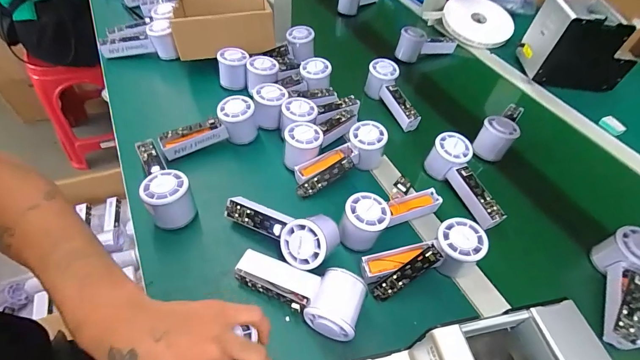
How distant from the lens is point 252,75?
0.599m

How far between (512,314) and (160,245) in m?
0.401

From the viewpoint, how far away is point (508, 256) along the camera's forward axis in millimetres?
534

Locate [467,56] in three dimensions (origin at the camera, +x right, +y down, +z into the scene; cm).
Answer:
(36.8, -31.0, 83.2)

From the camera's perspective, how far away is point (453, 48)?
797 millimetres

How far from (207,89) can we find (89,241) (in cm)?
44.7

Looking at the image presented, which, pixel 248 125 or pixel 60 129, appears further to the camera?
pixel 60 129

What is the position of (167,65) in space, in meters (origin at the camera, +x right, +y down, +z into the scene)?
(-0.321, -0.241, 0.700)

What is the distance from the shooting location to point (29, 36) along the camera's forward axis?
3.670ft

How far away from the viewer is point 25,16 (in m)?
1.048

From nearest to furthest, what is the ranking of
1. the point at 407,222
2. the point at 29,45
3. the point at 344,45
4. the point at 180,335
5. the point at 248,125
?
the point at 180,335, the point at 407,222, the point at 248,125, the point at 344,45, the point at 29,45

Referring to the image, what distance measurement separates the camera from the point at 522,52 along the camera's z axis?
79.3 centimetres

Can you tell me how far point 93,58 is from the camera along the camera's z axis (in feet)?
3.856

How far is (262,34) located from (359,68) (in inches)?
19.47

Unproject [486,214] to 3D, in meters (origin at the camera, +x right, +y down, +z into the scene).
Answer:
(0.235, 0.048, 0.468)

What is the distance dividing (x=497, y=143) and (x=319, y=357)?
0.439 metres

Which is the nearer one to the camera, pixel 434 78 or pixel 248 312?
pixel 248 312

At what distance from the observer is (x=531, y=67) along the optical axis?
748mm

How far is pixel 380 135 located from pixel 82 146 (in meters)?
1.467

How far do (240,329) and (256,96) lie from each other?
368 millimetres

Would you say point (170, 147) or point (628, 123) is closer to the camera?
point (170, 147)

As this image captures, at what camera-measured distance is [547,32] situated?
0.717 m

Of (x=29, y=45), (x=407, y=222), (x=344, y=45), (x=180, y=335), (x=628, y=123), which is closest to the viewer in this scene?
(x=180, y=335)
